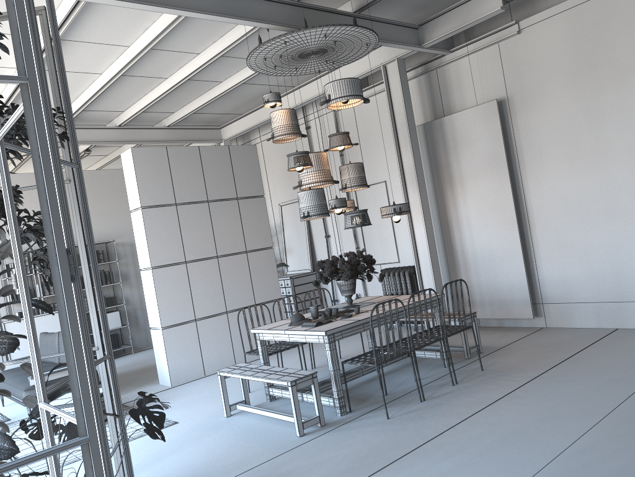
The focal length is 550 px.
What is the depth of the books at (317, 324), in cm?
541.1
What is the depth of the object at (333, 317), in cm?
561.8
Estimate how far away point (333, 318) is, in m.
5.704
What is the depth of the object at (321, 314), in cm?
600.2
